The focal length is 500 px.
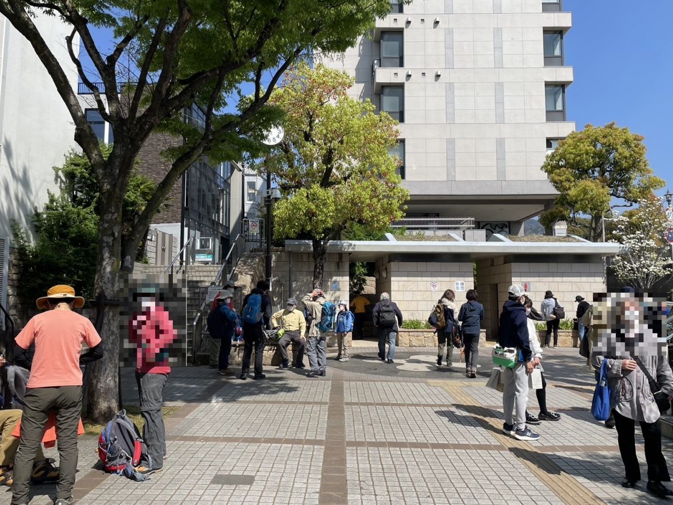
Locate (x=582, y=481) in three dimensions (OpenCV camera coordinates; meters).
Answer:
(2.31, 2.15, 4.73)

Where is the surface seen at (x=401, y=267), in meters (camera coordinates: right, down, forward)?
(2.27, 0.53, 17.44)

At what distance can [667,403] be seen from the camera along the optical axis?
450 centimetres

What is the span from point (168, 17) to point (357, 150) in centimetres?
847

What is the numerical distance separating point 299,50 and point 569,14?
2669 cm

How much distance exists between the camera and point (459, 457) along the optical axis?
5337 millimetres

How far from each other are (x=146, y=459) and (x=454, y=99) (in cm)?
2690

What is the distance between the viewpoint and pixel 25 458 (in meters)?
3.79

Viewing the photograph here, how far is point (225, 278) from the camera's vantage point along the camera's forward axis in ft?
53.2

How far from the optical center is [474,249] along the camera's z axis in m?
17.3

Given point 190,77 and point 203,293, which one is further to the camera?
point 203,293

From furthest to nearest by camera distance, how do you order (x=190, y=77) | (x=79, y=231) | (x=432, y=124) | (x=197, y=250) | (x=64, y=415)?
(x=432, y=124)
(x=197, y=250)
(x=79, y=231)
(x=190, y=77)
(x=64, y=415)

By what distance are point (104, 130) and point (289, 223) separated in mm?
10898

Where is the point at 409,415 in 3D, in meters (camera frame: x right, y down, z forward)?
(1.03, 2.29, 7.04)

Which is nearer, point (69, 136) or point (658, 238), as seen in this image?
point (69, 136)

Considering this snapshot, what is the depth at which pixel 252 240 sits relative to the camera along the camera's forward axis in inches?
779

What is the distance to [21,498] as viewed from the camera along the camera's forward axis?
3.72 metres

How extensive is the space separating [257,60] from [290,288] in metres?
9.46

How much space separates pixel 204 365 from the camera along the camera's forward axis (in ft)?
37.4

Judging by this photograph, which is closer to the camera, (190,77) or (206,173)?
(190,77)

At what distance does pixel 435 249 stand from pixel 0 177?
1263 cm

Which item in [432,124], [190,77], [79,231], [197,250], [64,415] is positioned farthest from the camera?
[432,124]

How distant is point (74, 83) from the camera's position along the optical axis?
630 inches
